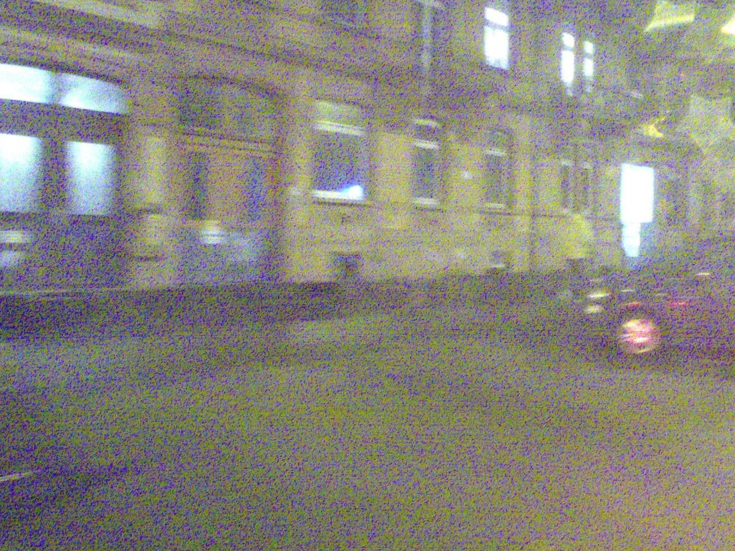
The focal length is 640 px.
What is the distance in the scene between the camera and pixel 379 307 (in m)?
10.4

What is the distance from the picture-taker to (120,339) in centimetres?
740

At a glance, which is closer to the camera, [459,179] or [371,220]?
[371,220]

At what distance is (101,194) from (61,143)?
104 centimetres

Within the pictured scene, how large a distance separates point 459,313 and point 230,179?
18.1 feet

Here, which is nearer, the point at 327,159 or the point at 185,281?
the point at 185,281

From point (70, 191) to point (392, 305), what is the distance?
576 centimetres

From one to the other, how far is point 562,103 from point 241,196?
35.0 feet

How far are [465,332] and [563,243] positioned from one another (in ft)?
14.1

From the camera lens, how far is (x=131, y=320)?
842cm

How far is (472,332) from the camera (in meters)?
8.45

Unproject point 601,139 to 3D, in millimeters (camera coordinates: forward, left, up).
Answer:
(20384, -7599, 4246)

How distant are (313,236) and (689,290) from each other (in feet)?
26.1

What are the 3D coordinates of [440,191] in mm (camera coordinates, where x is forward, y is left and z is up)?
(16384, -1888, 2110)

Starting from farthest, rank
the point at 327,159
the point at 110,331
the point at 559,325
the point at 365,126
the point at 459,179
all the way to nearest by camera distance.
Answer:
1. the point at 327,159
2. the point at 459,179
3. the point at 365,126
4. the point at 559,325
5. the point at 110,331

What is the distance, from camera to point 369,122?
14.7 metres

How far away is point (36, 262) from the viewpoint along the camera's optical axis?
414 inches

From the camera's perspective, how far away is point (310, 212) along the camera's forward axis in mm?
13586

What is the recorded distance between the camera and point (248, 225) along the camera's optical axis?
13049mm

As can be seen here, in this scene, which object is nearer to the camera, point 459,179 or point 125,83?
point 125,83

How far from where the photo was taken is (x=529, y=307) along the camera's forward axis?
11153 mm

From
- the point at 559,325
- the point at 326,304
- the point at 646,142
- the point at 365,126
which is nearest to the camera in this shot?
the point at 559,325

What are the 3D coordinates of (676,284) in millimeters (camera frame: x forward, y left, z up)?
(7538, -3672, -97)
